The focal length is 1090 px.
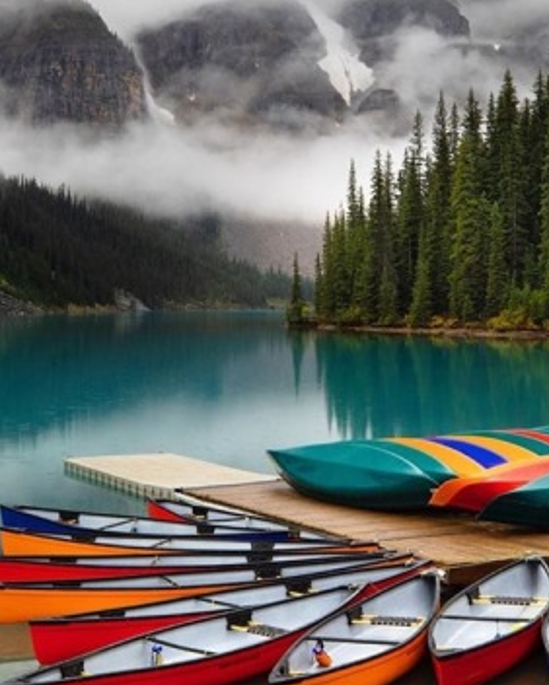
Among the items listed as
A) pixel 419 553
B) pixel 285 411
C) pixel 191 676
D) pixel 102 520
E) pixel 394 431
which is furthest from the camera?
pixel 285 411

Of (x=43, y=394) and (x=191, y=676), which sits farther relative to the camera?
(x=43, y=394)

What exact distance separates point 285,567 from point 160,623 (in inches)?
123

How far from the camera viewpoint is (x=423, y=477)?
22.9 meters

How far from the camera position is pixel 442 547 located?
20.7 metres

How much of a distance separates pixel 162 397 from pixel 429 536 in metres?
39.7

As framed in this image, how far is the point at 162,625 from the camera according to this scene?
16.2m

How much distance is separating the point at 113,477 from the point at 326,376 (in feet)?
141

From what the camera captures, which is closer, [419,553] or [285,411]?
[419,553]

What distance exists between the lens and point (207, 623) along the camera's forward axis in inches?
630

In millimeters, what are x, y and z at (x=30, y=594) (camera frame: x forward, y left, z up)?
(18183, 4015, -4138)

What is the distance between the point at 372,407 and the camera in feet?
179

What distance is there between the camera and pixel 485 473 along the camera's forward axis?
22.3m

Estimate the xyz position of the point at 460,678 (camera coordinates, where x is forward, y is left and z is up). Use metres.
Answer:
(14.94, -2.49, -4.50)

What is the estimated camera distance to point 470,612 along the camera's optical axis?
1736 centimetres

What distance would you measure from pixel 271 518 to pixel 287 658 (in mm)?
10071

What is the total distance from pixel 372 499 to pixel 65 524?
21.7 ft

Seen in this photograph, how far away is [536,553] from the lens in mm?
20027

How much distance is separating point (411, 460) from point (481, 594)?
5837 millimetres

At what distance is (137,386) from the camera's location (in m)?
67.6

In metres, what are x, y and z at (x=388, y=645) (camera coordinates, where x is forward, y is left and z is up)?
(15.32, -1.57, -4.17)

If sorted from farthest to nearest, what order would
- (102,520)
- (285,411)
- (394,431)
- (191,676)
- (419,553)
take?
(285,411) → (394,431) → (102,520) → (419,553) → (191,676)

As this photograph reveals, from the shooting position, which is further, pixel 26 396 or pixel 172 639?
pixel 26 396
